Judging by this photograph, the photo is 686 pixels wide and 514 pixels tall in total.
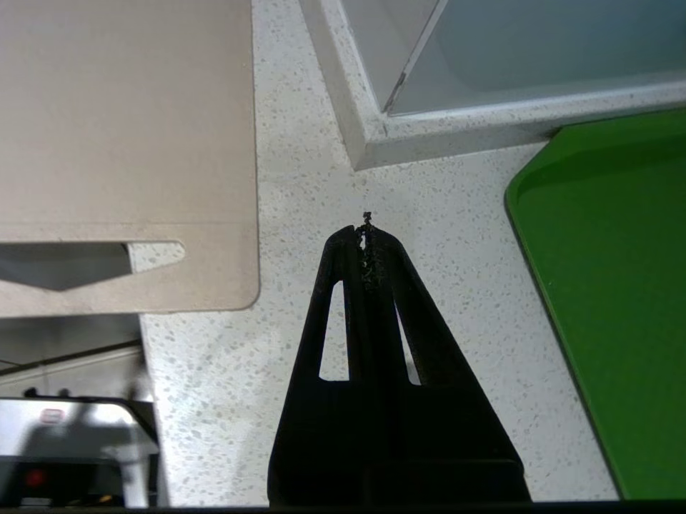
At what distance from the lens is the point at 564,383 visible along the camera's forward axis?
34.1cm

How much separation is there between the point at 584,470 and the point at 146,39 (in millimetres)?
441

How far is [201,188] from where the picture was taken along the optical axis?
319mm

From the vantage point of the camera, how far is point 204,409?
279 mm

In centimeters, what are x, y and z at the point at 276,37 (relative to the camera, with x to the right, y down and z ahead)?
(-5.6, -18.1, 37.7)

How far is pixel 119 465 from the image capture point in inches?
30.91

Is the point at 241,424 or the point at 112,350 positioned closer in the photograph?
the point at 241,424

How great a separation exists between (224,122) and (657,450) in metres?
0.389

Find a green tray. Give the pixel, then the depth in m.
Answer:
(659,300), 0.374 m

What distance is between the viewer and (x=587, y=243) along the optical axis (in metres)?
0.378

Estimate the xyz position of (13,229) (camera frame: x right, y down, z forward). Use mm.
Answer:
(-207, -17, 277)

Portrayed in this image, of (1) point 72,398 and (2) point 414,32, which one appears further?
(1) point 72,398

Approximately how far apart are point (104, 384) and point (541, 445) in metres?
1.011

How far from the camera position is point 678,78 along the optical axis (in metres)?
0.396

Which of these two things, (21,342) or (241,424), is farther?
(21,342)

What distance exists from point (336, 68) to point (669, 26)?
0.746ft

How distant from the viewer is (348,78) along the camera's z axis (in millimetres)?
333

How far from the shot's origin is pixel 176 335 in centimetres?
28.9
